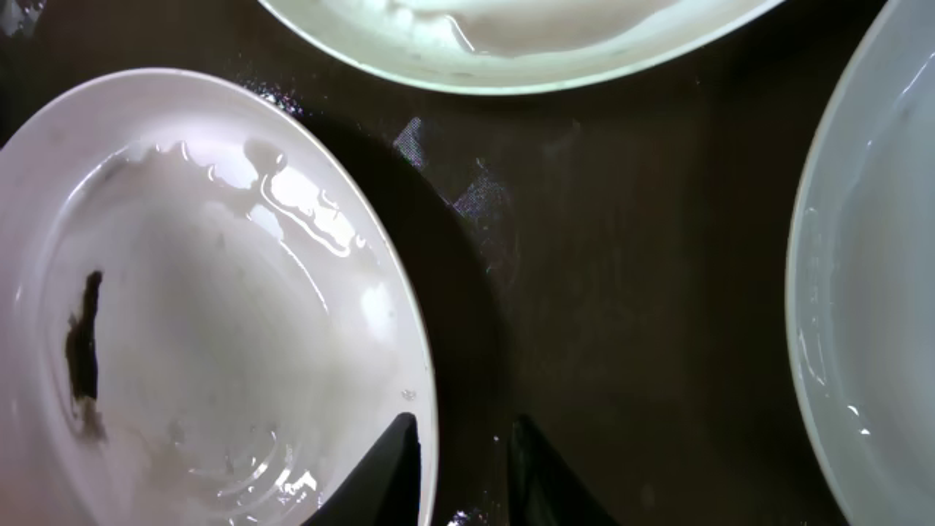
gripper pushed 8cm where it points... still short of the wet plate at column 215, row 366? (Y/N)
N
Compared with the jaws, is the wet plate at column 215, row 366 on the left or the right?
left
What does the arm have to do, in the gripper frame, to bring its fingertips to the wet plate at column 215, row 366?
left by 7.8cm / down by 2.0cm / forward by 4.8cm
